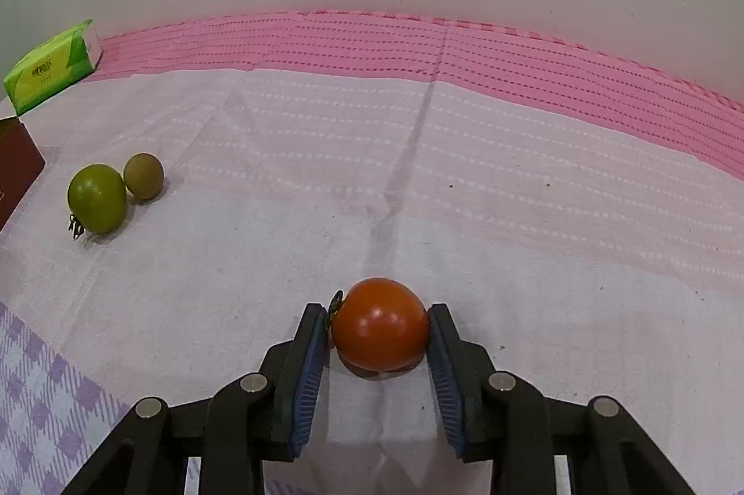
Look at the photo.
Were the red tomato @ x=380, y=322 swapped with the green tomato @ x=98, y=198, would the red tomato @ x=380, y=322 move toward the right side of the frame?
No
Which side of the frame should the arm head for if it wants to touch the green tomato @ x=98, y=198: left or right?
Left
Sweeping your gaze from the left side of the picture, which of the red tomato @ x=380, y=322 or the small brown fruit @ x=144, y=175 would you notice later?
The red tomato
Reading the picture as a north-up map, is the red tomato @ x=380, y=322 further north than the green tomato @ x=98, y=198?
No
